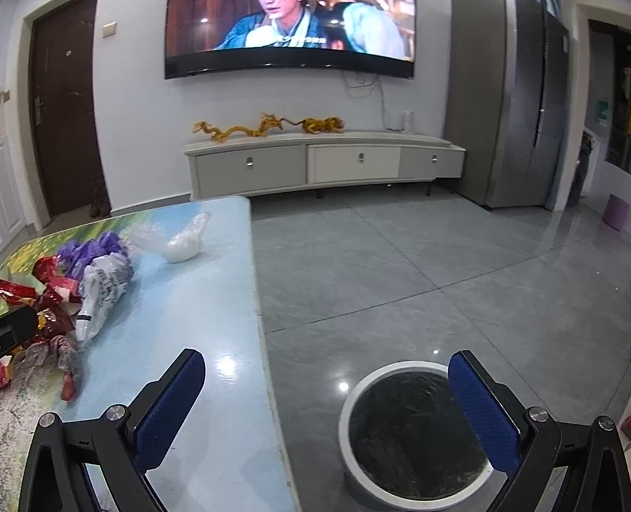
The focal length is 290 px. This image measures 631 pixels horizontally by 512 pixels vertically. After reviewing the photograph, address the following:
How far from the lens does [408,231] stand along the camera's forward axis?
4.573 ft

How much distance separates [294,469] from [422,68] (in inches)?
90.07

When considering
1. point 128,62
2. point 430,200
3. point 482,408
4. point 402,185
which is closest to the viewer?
point 482,408

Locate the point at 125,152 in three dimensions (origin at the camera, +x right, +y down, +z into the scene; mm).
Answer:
(-1136, -629, 1352)

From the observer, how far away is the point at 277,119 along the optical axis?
1.48 m

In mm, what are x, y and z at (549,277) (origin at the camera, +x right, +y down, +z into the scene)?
(1165, 90, 1072)

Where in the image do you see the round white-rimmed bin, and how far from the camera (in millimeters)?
[412,435], 456 millimeters

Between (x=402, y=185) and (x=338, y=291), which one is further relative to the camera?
(x=402, y=185)

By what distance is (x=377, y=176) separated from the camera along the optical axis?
1665mm

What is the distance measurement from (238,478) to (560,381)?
96.9cm

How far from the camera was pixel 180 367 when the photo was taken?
89 mm

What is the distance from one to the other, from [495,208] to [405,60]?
1224mm

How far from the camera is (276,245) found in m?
1.26

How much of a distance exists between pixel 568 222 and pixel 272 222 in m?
2.42

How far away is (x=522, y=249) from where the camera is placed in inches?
50.64

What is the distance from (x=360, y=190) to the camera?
1.86m

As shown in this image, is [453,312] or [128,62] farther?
[128,62]

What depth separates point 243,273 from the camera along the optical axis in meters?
0.30
